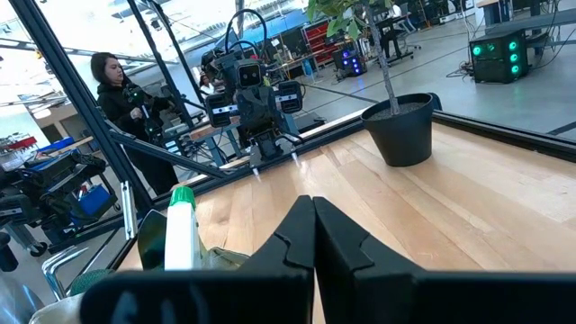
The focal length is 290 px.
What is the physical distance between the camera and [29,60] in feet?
12.736

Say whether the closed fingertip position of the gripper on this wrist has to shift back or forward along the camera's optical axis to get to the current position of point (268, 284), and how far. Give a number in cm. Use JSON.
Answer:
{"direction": "back", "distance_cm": 7.5}

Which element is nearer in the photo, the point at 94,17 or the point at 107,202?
the point at 94,17

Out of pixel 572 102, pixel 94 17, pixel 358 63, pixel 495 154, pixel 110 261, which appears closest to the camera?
pixel 495 154

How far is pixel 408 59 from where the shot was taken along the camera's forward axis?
449.8 centimetres

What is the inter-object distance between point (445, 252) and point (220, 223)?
400mm

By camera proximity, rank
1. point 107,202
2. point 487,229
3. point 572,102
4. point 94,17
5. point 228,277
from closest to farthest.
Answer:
point 228,277, point 487,229, point 572,102, point 94,17, point 107,202

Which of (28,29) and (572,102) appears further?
(572,102)

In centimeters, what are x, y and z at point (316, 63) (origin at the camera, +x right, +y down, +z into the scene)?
(46.1, -153.2, 459.4)

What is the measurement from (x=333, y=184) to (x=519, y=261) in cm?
30.7

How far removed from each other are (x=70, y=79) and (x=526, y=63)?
374.8 cm

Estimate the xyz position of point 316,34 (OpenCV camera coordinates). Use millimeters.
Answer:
(436, -1878, 4337)

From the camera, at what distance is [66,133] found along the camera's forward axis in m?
4.213

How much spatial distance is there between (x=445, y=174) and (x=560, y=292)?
18.00 inches

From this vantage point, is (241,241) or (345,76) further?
(345,76)

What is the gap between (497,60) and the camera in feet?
9.678

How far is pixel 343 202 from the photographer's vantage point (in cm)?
47.7

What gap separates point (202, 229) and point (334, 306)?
544 mm

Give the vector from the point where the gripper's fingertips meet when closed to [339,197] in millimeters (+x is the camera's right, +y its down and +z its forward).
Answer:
(78, 44, 385)

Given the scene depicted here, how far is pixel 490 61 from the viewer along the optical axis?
3021mm

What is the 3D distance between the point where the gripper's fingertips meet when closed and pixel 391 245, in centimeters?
27.8

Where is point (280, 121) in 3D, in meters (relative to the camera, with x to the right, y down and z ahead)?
(-0.017, -0.098, 0.740)

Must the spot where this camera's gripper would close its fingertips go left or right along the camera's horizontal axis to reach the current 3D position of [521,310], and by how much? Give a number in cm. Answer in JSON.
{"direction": "right", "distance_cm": 1.8}

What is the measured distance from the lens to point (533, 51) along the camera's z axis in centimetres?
313.2

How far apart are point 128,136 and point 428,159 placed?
67.9 cm

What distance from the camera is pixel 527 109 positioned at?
7.369 ft

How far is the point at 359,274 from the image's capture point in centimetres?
5.8
